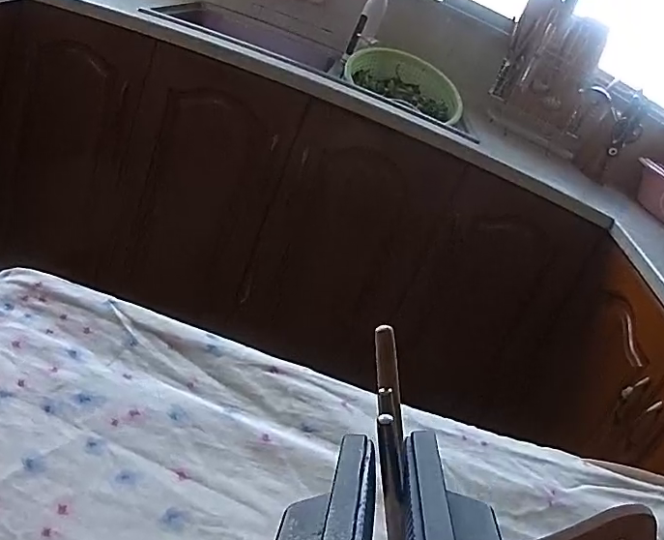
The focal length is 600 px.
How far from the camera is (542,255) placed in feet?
4.193

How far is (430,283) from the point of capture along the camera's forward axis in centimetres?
134.0

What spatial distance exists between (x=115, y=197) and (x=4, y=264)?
417mm

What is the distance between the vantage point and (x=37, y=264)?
4.634 feet

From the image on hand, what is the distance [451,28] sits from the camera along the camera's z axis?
1.568 meters

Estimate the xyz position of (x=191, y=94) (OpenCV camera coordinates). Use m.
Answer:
(-0.295, -0.366, 1.188)

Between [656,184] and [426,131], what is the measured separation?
2.573 ft

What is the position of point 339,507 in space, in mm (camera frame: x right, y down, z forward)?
(1, 39, 94)

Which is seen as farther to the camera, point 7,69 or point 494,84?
point 494,84

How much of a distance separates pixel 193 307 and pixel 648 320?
1017 millimetres

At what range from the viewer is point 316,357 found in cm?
146.0

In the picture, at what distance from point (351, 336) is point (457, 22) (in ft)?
3.020

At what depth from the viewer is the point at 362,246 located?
1317 millimetres

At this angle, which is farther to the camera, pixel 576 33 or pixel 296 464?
pixel 576 33

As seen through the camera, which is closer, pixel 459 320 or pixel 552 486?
pixel 552 486

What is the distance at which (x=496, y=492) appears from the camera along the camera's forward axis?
41.2cm

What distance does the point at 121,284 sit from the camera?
141.6 cm

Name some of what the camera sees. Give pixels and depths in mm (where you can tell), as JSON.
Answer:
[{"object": "wooden board", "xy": [603, 534], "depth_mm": 164}, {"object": "thin flat utensil handle", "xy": [386, 372]}, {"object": "green colander", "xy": [400, 80], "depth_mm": 1473}, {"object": "floral cloth", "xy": [24, 487], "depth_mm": 279}]
